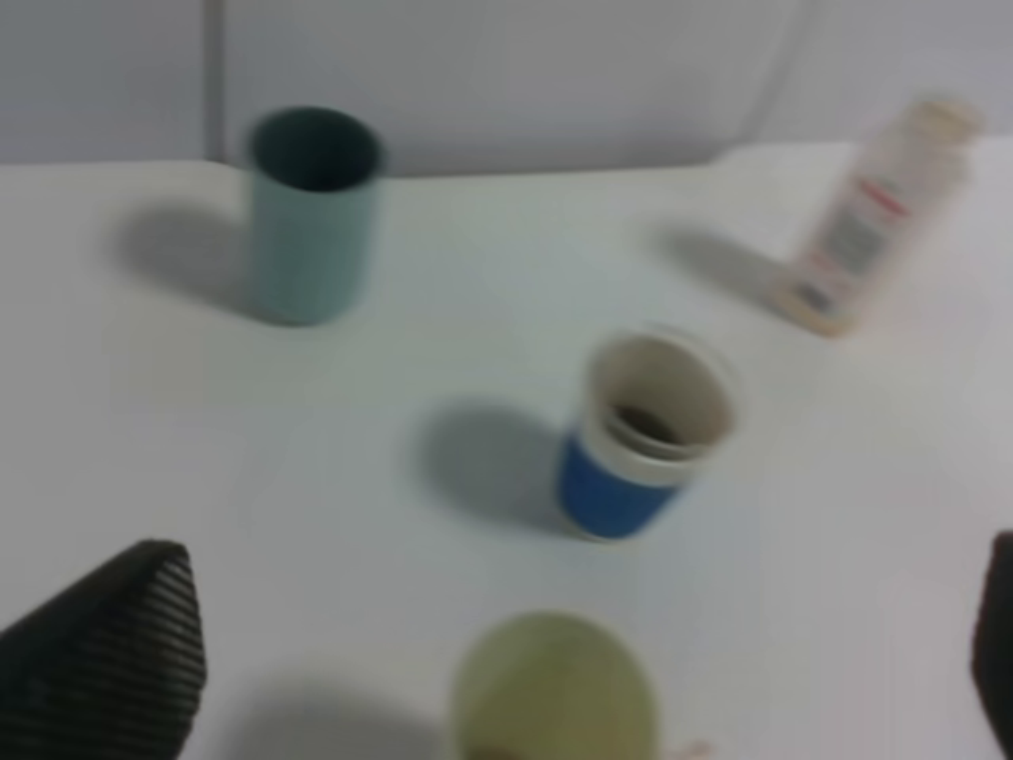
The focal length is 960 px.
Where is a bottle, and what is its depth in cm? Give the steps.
Position in the image: (869, 222)
Opposite edges: (844, 184), (913, 237)
Size in the image = √((913 - 844)² + (237 - 184)²) = 87 px
True size ≈ 4.8 cm
Depth = focal length × true size / size in the image = 960 × 4.8 / 87 = 53.0 cm
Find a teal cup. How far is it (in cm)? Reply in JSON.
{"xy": [314, 214], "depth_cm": 46.9}
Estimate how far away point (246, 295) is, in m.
0.537
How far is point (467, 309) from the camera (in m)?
0.573
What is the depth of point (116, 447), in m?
0.455
